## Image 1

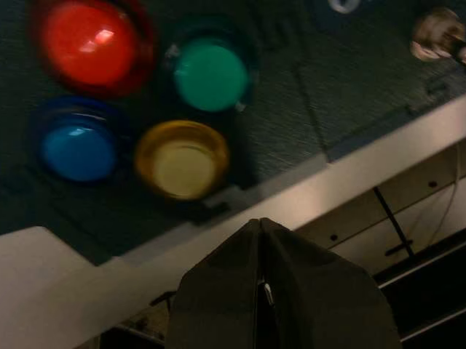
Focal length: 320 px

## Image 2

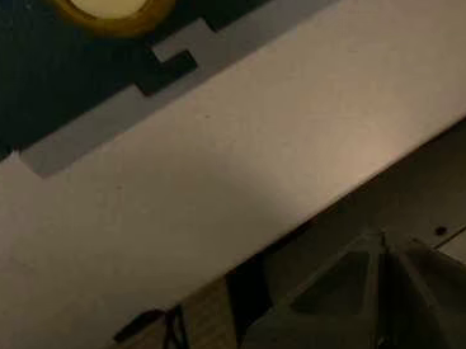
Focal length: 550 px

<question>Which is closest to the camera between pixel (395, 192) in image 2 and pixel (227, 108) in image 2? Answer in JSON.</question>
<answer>{"value": "pixel (227, 108) in image 2"}</answer>
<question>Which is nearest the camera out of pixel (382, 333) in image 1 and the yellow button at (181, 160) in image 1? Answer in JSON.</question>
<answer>{"value": "pixel (382, 333) in image 1"}</answer>
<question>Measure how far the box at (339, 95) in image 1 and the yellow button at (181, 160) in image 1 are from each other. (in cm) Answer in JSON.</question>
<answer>{"value_cm": 6.4}</answer>
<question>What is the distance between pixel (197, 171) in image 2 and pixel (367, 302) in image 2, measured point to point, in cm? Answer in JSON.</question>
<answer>{"value_cm": 18.6}</answer>
